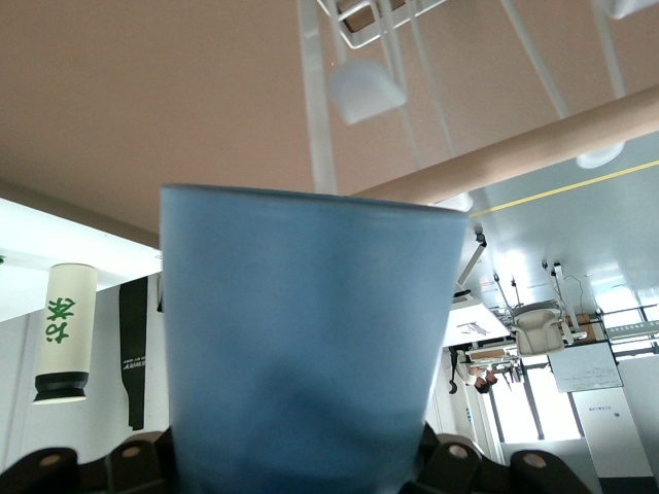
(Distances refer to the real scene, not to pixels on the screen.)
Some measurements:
Based on this photo, what's the distance between point x=378, y=110 and point x=339, y=82? The distance is about 17 mm.
Is it point x=166, y=356 or point x=266, y=214 that's farther from the camera? Point x=166, y=356 is the farther one.
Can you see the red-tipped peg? no
Determine whether the light-blue cup at pixel x=303, y=340 is located at a distance greater than 200 mm from the camera. Answer "not visible" if you can't see it. no
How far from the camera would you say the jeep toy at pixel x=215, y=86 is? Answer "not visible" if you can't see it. not visible
